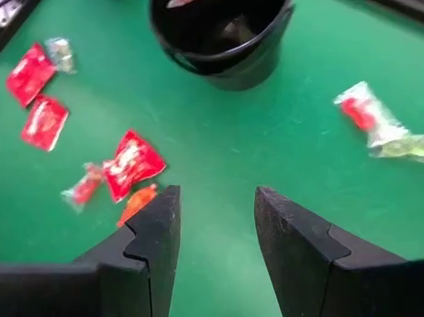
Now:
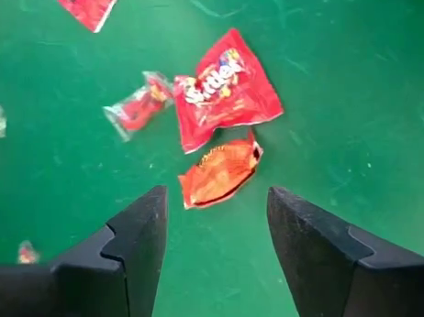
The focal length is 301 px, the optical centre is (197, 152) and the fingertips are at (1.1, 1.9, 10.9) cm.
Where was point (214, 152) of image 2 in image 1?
[133, 197]
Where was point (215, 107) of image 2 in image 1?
[128, 172]
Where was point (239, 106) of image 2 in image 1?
[142, 168]
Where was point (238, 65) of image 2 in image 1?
[136, 147]
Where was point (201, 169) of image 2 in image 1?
[128, 209]
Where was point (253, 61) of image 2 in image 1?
[145, 143]
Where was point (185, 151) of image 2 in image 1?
[116, 201]
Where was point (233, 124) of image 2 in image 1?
[140, 179]
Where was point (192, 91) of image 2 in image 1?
[114, 167]
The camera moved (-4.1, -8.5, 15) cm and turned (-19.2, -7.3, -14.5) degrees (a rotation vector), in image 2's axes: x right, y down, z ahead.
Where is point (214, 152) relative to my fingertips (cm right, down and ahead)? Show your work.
In image 1: (133, 197)
Lens distortion: small
Corrected for the turn = (133, 197) rotated by (19.2, 7.3, 14.5) degrees = (175, 84)
Shift in y = 84 - 152 = -68 px
Pixels from centre = 84 - 152 = -68 px
Depth = (focal length × move down - pixels from centre × move ahead) / shift = (301 × (-8.5) - (-68) × 15) / (-68) = (-2558.5 - (-1020)) / (-68) = -1538.5 / (-68) = 22.6 cm
Right of the camera = (x - centre x) × depth / focal length = (214 - 197) × 22.6 / 301 = 1.3 cm
Down from the camera = (y - centre y) × depth / focal length = (152 - 152) × 22.6 / 301 = 0.0 cm
Offset = (right, down, depth) - fingertips = (1.3, 0.0, 22.6) - (1.1, 1.9, 10.9) = (0.2, -1.9, 11.7) cm
If I closed now, would that point be between the fingertips? no
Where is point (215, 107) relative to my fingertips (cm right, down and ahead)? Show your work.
In image 1: (128, 172)
Lens distortion: small
Corrected for the turn = (128, 172) rotated by (19.2, 7.3, 14.5) degrees = (175, 57)
Shift in y = 57 - 107 = -50 px
Pixels from centre = 57 - 152 = -95 px
Depth = (focal length × move down - pixels from centre × move ahead) / shift = (301 × (-8.5) - (-95) × 15) / (-50) = (-2558.5 - (-1425)) / (-50) = -1133.5 / (-50) = 22.7 cm
Right of the camera = (x - centre x) × depth / focal length = (215 - 197) × 22.7 / 301 = 1.4 cm
Down from the camera = (y - centre y) × depth / focal length = (107 - 152) × 22.7 / 301 = -3.4 cm
Offset = (right, down, depth) - fingertips = (1.4, -3.4, 22.7) - (1.1, 1.9, 10.9) = (0.3, -5.3, 11.8) cm
If I closed now, would that point be between the fingertips? no
